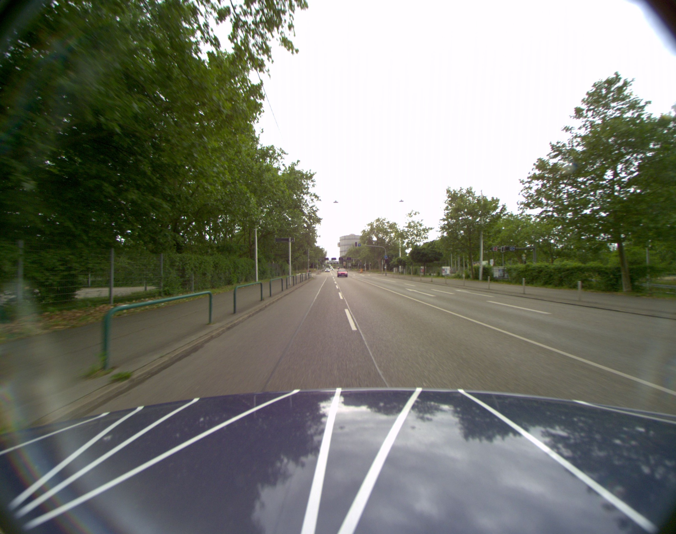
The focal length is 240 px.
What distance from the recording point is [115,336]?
5.57 m

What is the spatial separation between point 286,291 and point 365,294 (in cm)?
549

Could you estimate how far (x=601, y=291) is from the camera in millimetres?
13709

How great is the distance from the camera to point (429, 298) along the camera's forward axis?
12632mm

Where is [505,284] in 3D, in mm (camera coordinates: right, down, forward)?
(14008, 1210, 20017)

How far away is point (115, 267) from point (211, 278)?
23.1 feet

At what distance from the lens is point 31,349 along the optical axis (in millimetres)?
4649

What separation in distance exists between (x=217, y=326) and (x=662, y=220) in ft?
59.0

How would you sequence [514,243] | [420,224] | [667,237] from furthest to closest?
[514,243] > [420,224] > [667,237]

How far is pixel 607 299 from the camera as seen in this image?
11.6 m

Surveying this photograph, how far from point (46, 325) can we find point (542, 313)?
15.3 meters

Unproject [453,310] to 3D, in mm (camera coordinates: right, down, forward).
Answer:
(4412, 1582, 9212)

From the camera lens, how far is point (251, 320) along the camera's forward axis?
7958 mm

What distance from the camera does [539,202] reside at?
47.9 feet

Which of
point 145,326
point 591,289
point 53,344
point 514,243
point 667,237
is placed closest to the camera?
point 53,344

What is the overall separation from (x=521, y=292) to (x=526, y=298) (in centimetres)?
257

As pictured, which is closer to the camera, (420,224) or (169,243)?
(169,243)

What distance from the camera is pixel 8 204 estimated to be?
5.57 metres

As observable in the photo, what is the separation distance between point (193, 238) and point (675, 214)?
85.5 feet

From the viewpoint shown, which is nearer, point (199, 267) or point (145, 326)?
point (145, 326)

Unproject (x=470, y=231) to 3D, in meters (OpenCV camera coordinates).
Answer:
(13.13, -3.84, 23.79)

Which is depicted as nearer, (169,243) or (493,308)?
(493,308)

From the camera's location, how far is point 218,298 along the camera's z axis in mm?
12196
